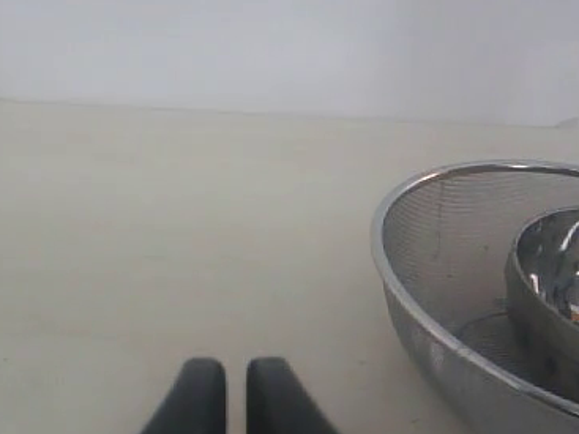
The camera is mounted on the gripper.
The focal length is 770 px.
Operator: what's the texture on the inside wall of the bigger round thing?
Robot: fine woven mesh
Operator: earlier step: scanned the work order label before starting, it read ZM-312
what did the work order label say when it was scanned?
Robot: ZM-312
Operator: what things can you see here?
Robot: a strainer, a metal bowl and a table
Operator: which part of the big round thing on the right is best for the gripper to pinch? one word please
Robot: rim
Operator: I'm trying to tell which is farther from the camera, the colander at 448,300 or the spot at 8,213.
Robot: The spot at 8,213.
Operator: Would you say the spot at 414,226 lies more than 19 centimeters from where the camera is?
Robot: Yes.
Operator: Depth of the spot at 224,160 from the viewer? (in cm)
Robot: 59.0 centimeters.
